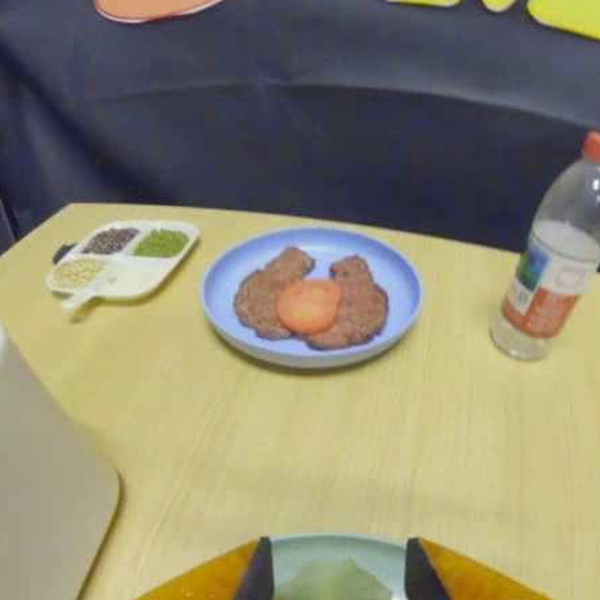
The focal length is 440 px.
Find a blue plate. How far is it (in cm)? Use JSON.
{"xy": [325, 241], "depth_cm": 48.0}
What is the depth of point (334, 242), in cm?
48.0
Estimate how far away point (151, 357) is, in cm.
35.9
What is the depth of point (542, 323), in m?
0.350
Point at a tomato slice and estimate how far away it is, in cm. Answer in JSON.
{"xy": [308, 305], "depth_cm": 38.6}
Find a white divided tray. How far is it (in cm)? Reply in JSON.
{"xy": [125, 278], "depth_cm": 42.1}
